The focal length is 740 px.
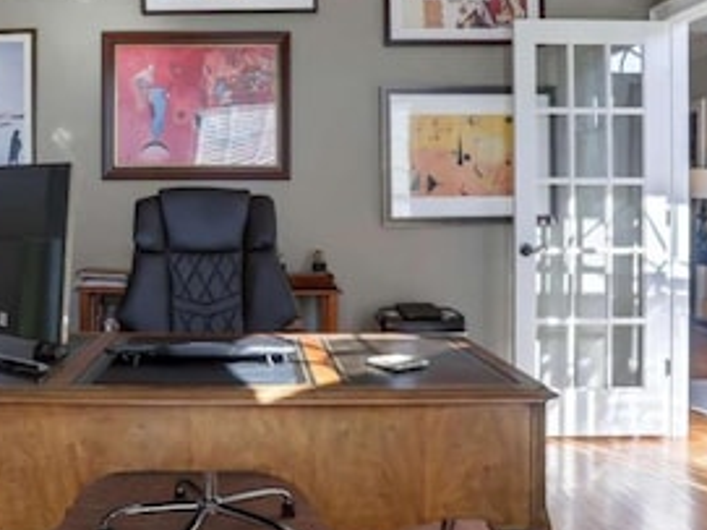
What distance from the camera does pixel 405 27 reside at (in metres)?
3.64

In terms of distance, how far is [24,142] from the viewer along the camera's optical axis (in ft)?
11.1

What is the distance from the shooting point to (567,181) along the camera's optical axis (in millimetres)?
3743

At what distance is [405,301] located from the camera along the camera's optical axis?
3.77 metres

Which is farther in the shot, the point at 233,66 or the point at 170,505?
the point at 233,66

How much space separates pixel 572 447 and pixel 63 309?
2752mm

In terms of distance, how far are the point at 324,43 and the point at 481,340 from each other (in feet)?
5.54

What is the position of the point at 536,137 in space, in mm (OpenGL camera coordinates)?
(850, 628, -3658)

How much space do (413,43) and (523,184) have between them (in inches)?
34.3

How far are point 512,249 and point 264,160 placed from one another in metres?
1.31

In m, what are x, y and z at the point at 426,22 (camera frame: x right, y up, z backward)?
(0.34, 1.21, -3.66)

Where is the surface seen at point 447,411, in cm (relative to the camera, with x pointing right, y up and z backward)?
(18, -29, -158)

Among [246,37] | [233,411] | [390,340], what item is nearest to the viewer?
[233,411]

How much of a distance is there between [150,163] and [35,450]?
222 cm

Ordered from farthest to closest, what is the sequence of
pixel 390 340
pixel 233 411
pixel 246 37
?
pixel 246 37 > pixel 390 340 > pixel 233 411

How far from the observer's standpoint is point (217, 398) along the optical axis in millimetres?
1532

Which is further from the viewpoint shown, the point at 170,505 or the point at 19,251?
the point at 170,505

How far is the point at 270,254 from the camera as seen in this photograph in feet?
8.81

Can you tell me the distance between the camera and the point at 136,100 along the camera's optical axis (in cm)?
346

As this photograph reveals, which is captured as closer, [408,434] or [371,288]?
[408,434]

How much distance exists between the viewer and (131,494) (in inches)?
114

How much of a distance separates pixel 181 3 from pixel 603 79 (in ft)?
6.90

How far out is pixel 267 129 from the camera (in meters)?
3.57
